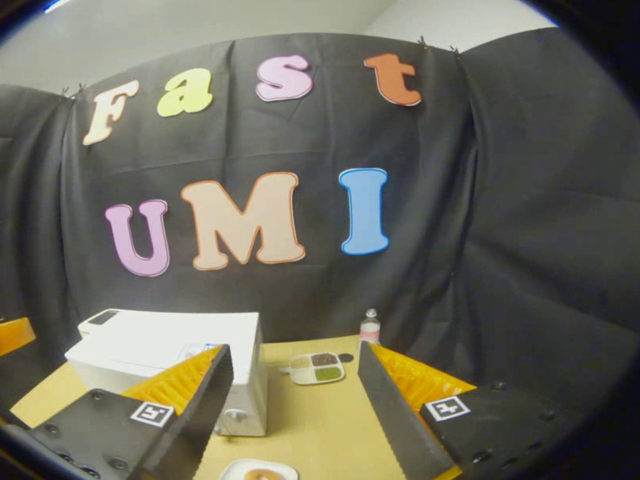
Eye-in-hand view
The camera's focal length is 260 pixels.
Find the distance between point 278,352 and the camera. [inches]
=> About 29.5 inches.
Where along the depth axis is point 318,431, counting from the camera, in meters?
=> Depth: 0.414 meters.
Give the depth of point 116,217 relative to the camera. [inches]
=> 26.0 inches or so.
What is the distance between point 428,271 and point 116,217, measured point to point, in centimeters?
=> Straight line: 111.3 centimeters.
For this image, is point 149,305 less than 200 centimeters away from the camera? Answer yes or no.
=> Yes.
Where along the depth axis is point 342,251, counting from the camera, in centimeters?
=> 77.0 centimeters, roughly.
